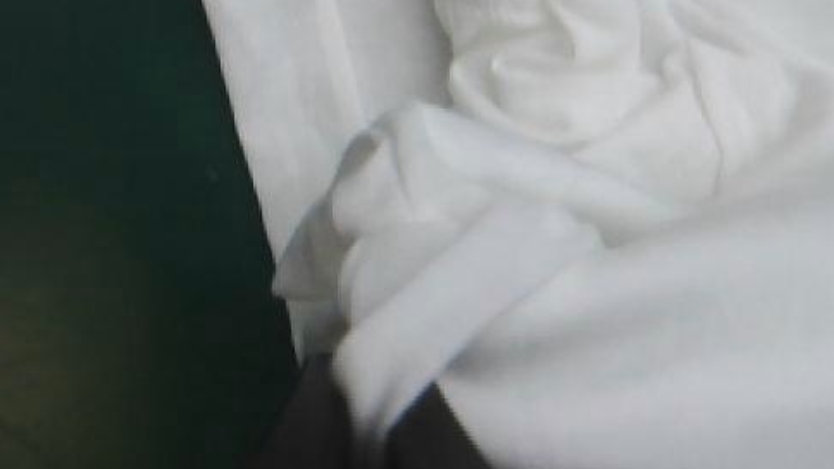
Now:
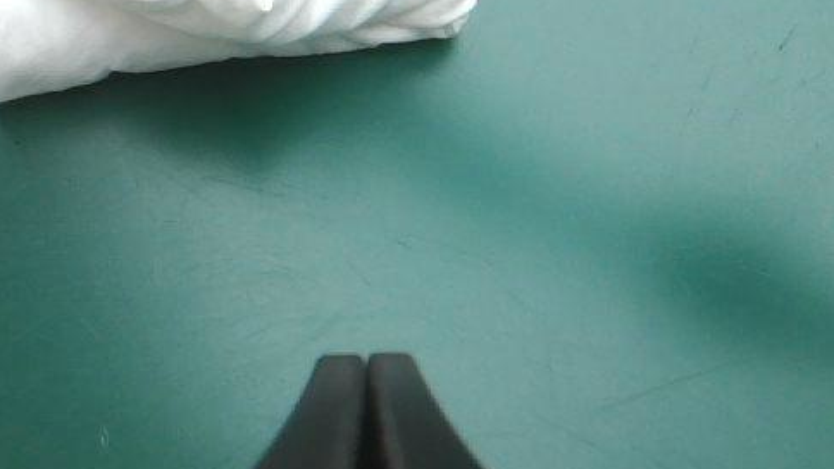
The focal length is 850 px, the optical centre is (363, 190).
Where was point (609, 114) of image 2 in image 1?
out of view
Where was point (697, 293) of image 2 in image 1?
out of view
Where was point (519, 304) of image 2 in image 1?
out of view
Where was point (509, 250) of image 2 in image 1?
out of view
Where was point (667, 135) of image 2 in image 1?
out of view
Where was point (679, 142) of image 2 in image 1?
out of view
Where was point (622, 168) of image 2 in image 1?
out of view
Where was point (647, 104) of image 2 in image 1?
out of view
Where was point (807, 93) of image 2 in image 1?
out of view
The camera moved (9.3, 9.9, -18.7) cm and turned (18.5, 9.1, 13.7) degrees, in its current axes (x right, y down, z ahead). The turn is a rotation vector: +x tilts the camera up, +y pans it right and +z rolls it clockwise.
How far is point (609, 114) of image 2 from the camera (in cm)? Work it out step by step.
Match in image 1: out of view, so can't triangulate
Depth ≈ 42.2 cm
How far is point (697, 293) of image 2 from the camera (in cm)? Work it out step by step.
Match in image 1: out of view, so can't triangulate
Depth ≈ 39.3 cm
